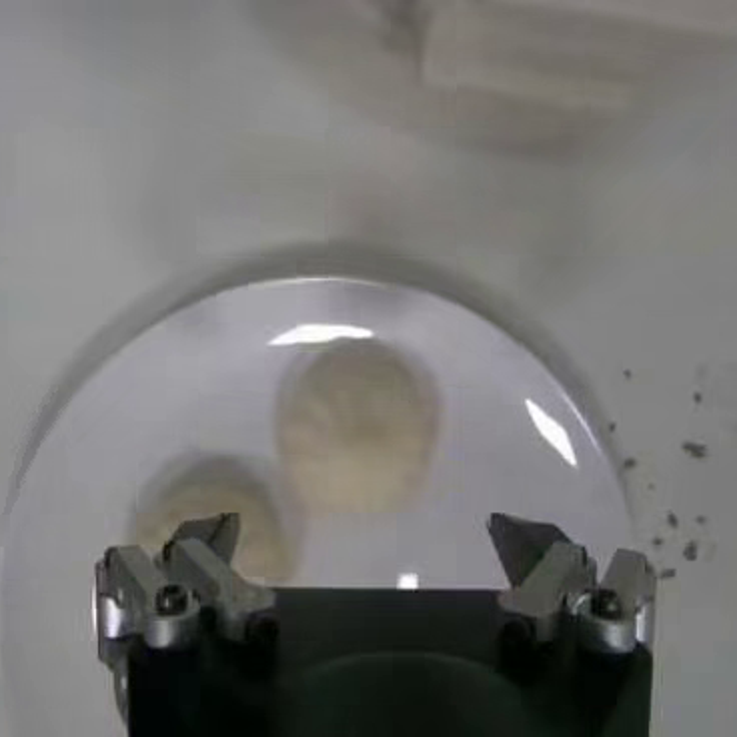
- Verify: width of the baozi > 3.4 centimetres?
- yes
